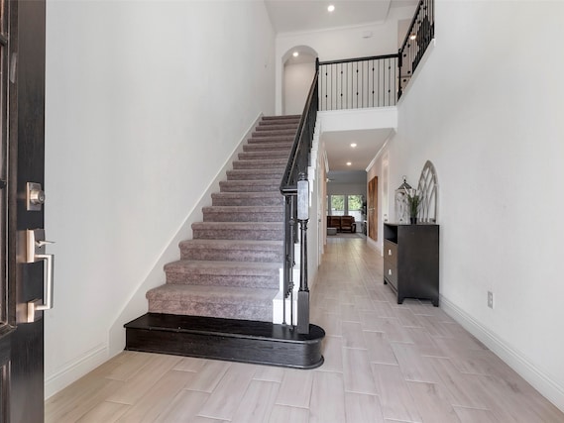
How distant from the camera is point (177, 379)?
1714mm

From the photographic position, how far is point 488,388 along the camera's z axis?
5.54 feet

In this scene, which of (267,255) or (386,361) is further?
(267,255)

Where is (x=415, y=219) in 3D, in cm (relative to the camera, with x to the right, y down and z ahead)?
(165, 10, 367)

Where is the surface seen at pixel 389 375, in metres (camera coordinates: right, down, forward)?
(0.64, 1.00, 1.79)

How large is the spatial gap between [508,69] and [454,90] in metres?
0.88

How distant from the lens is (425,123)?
12.2ft

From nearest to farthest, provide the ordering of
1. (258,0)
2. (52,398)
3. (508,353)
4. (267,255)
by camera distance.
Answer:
(52,398) → (508,353) → (267,255) → (258,0)

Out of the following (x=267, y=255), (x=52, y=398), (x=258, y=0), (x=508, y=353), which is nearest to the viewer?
(x=52, y=398)

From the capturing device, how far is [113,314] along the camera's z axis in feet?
6.47

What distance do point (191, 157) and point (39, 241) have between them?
250cm

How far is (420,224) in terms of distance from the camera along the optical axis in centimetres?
321

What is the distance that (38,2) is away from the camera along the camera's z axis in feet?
2.65

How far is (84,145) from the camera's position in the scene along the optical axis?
5.56ft

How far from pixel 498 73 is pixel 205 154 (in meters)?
2.86

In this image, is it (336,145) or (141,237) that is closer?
(141,237)

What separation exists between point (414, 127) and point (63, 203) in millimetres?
4189

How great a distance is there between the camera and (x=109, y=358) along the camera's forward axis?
6.27 ft

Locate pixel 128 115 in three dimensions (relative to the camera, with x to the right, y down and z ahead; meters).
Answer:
(-1.12, -0.70, 2.09)

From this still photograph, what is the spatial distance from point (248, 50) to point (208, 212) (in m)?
3.58

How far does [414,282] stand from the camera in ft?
10.4

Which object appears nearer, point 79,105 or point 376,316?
point 79,105

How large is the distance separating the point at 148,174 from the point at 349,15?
6832 millimetres
